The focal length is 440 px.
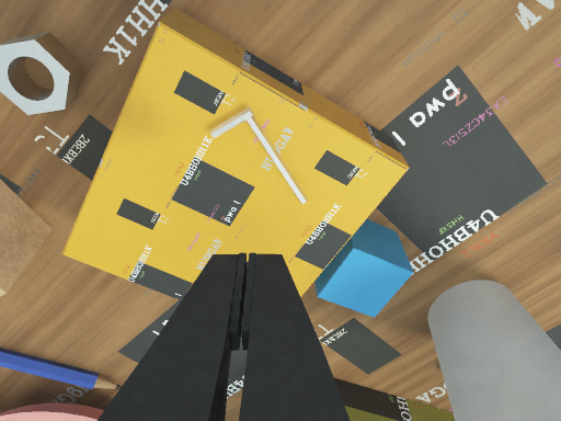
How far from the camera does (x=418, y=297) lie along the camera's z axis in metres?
0.24

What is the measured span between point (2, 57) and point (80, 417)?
20.2cm

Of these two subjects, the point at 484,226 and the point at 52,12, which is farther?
the point at 484,226

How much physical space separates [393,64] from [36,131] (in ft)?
0.50

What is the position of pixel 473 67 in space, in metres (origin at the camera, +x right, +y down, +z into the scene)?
(0.078, -0.058, 0.176)

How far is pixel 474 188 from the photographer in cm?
20.7

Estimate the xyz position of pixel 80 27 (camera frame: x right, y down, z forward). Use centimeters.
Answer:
(-7.5, -6.9, 16.5)

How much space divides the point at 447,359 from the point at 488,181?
0.09 metres

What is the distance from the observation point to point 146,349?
0.26 metres

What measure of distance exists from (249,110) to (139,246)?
7.7 cm

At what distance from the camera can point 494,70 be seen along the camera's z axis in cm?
17.7

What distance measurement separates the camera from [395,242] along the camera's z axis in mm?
208

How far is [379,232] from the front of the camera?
0.21 m

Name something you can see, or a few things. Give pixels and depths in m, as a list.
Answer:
- nut (23,83): 0.169 m
- box (228,179): 0.167 m
- cup (494,355): 0.195 m
- hex key (265,144): 0.156 m
- block (366,270): 0.191 m
- pencil (54,370): 0.260 m

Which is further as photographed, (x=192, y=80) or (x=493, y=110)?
(x=493, y=110)

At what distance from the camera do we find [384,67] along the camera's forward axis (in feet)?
0.57

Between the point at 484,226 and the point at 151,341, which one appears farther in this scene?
the point at 151,341

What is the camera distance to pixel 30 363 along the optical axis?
0.842 ft
